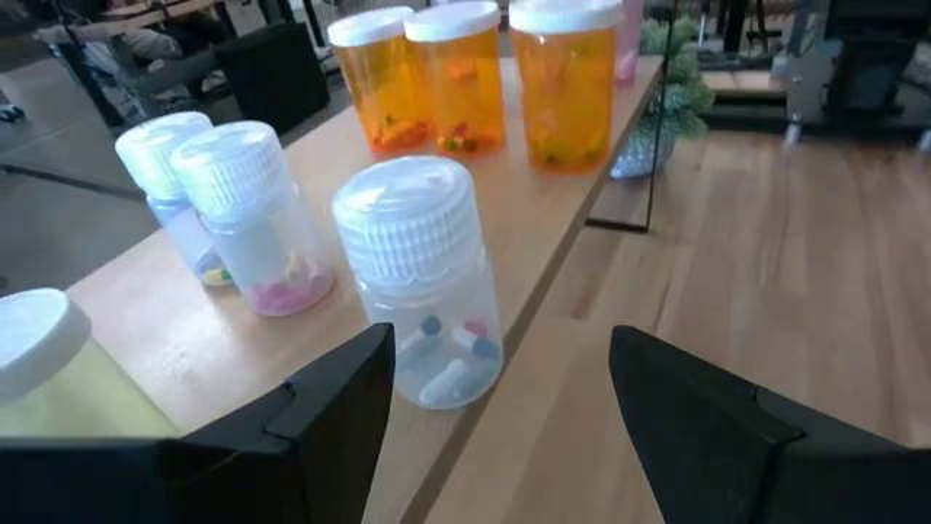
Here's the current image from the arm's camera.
[request] Would you say the bottle at (230, 162) is left or right of the gripper?
[reply] left
[request] from the fingertips, is the white cap at (147, 144) under 3 in away
Return a boolean.
[reply] false
[request] Please report the distance between the lens and the bottle at (230, 162). Give it in inches. Leave out the unit.
[reply] 5.5
